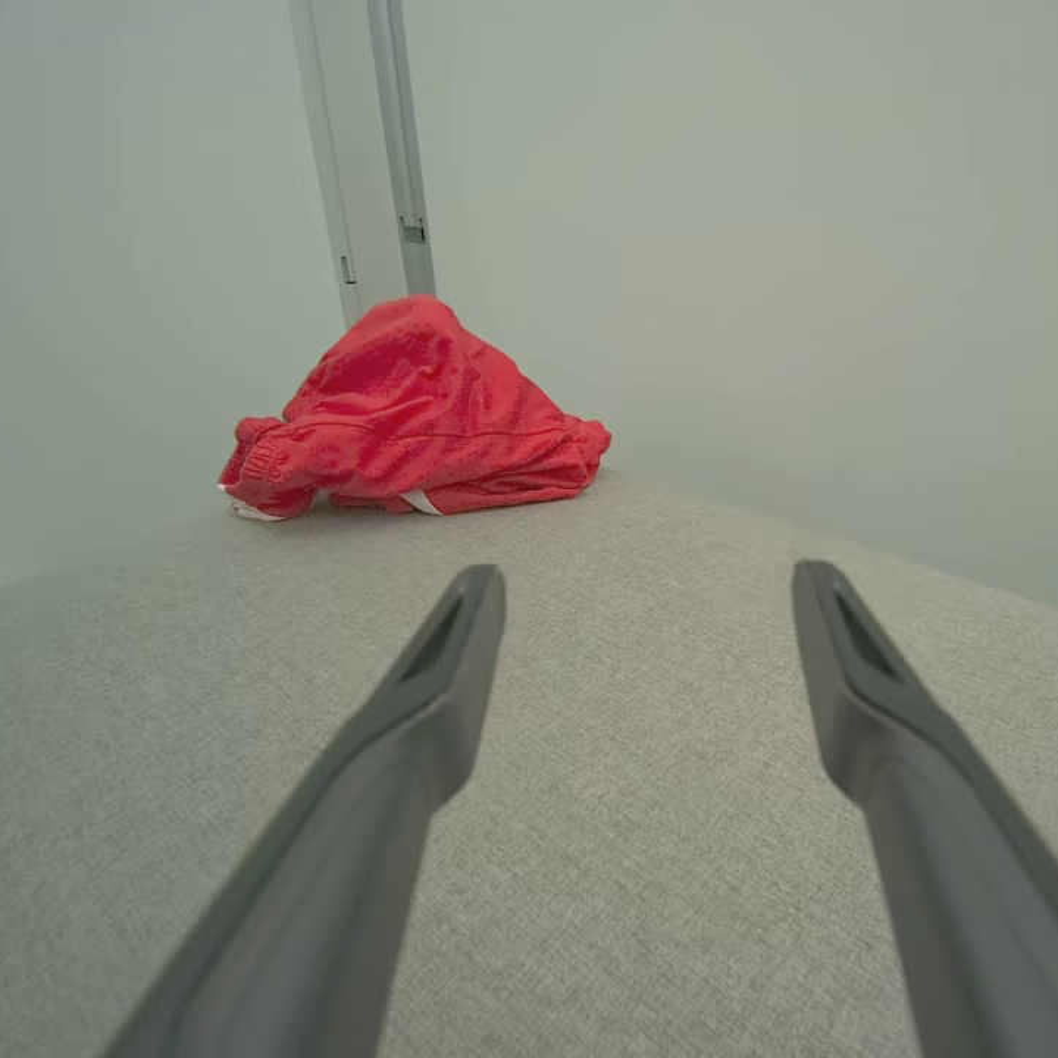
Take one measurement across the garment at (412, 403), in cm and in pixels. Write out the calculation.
Actual size ~ 14.7 cm
Edges: (409, 297), (416, 507)
Size in pixels = sqrt((416 - 409)**2 + (507 - 297)**2) = 210 px
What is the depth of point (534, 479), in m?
0.492
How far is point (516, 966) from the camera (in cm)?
20.7
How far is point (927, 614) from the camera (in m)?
0.368
